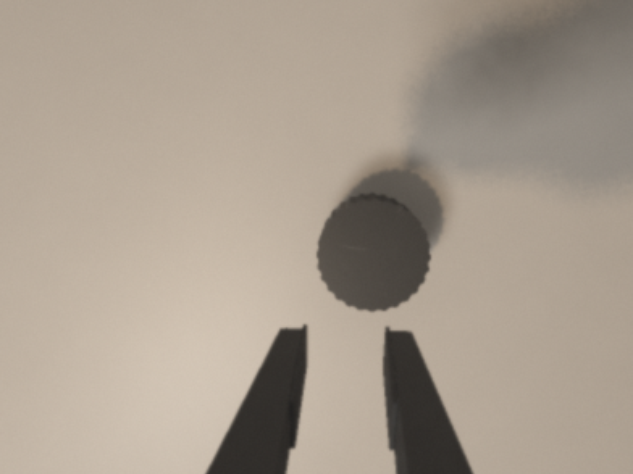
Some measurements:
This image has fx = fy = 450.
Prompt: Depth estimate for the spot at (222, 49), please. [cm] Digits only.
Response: 19.8

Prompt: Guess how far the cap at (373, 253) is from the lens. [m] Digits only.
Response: 0.183

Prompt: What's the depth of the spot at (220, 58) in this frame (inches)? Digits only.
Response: 7.8

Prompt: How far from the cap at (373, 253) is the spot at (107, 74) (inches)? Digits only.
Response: 5.5

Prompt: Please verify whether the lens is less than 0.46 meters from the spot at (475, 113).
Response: Yes

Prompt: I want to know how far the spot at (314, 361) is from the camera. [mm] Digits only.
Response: 222

